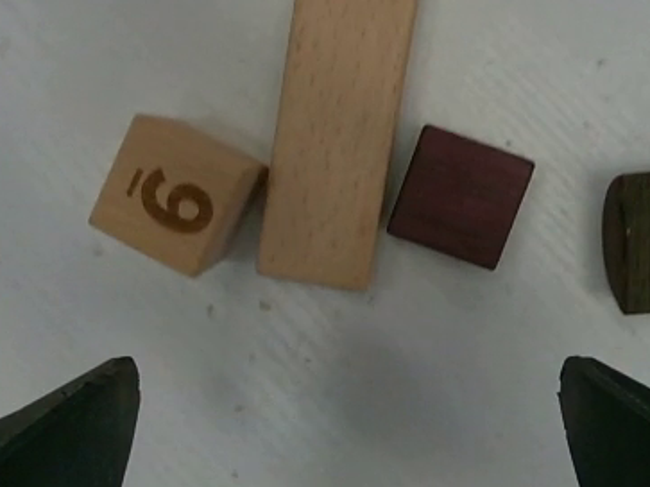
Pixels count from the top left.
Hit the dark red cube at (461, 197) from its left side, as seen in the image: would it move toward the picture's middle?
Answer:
no
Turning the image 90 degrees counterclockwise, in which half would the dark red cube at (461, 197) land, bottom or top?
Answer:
top
